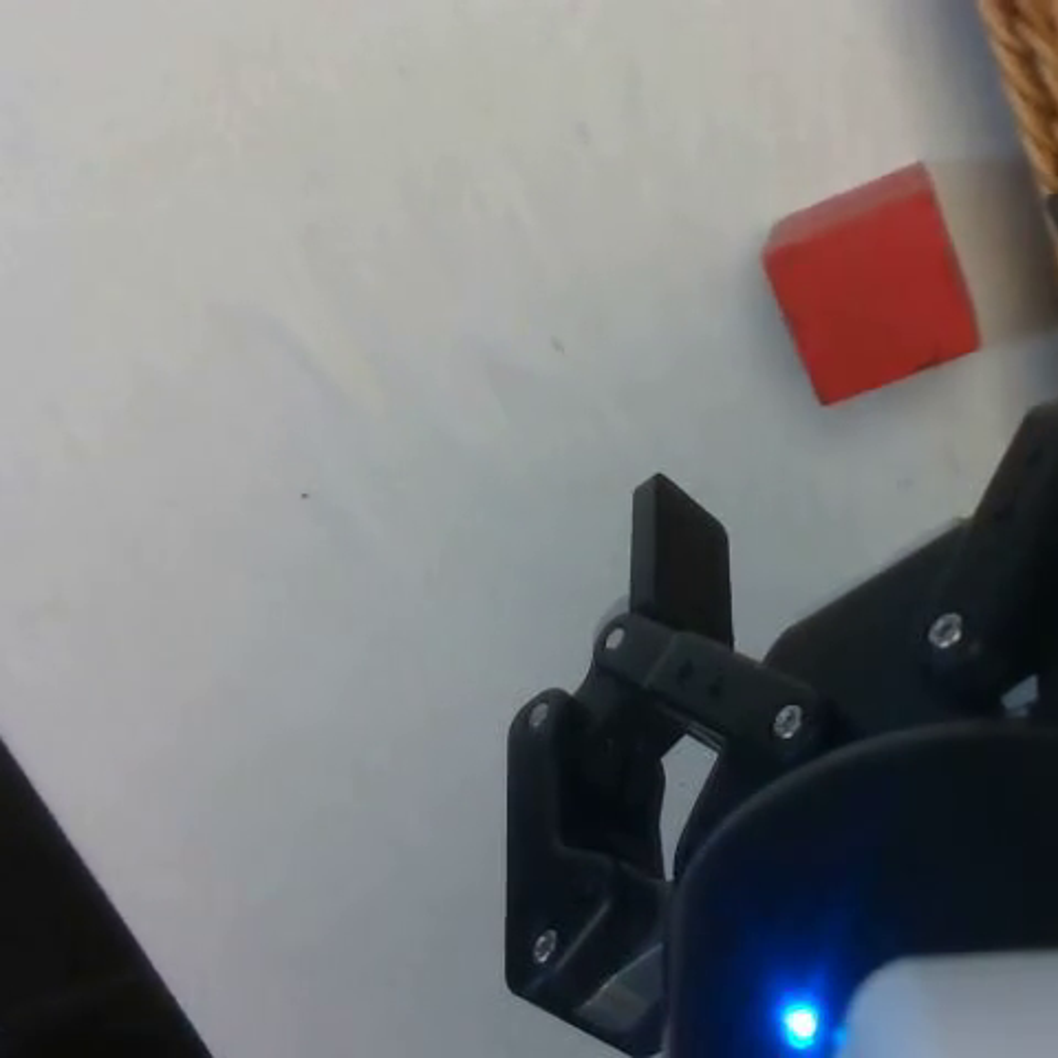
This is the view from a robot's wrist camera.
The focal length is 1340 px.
Does the left side of the frame lie nearer to the red cube seen at (865, 265) than the right side does?
1. no 2. yes
1
If the red cube seen at (865, 265) were shoved to the left across the picture, would it head toward the middle or the edge?
1. the middle 2. the edge
1
